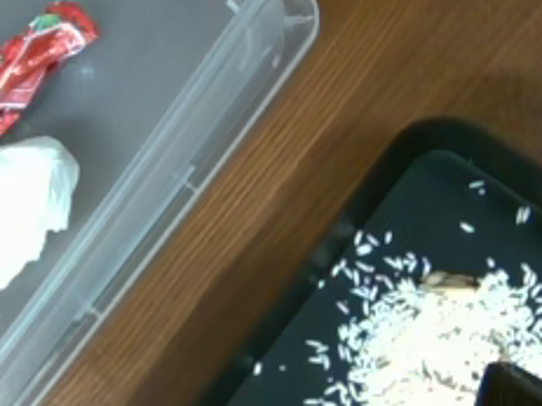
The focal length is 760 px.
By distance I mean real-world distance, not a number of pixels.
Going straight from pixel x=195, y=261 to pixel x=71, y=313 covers 2.8 inches.
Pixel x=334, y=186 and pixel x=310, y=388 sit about 3.9 inches from each other.
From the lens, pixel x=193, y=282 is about 15.8 inches away.
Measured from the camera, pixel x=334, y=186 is 15.5 inches away.
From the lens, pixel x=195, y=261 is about 15.8 inches away.
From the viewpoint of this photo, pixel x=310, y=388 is 15.4 inches away.
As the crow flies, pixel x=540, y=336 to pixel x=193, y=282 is 6.3 inches.
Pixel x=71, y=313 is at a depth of 15.8 inches.
